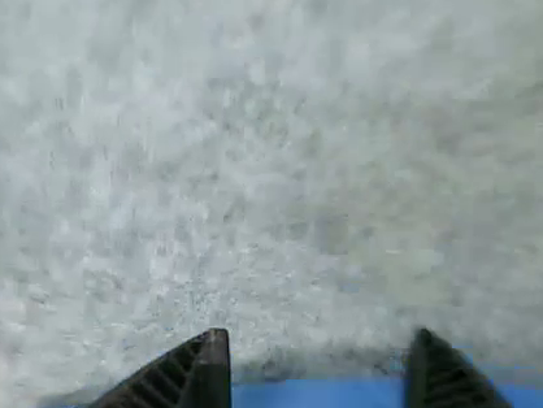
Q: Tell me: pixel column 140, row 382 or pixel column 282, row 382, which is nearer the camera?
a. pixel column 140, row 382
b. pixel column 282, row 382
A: a. pixel column 140, row 382
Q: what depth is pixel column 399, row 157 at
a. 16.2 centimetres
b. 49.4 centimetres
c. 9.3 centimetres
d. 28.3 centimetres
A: a. 16.2 centimetres
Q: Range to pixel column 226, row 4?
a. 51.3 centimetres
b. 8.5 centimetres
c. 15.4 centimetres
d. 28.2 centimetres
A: c. 15.4 centimetres
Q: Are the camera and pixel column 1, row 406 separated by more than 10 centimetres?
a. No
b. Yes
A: b. Yes
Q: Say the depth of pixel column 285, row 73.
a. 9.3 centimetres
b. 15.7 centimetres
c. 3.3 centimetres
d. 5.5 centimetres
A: b. 15.7 centimetres
